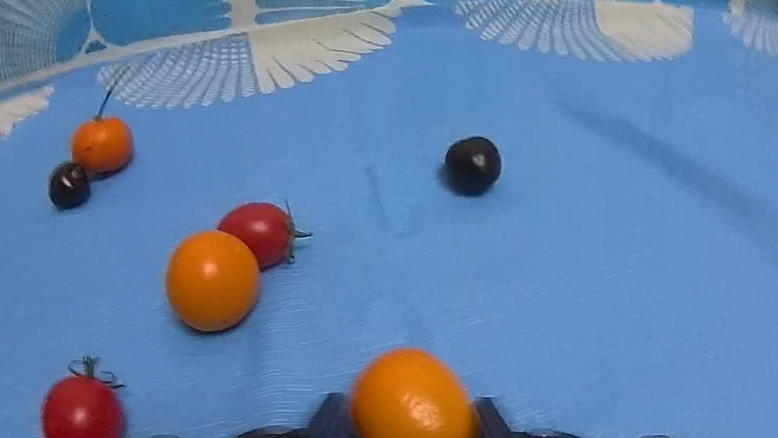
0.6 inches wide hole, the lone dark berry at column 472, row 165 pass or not nope
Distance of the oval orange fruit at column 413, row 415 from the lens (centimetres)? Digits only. 12.4
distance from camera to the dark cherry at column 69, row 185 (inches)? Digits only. 9.8
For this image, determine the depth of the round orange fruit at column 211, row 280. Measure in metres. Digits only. 0.182
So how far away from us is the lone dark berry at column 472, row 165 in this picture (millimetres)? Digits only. 241
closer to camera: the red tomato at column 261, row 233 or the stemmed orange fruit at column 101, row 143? red tomato
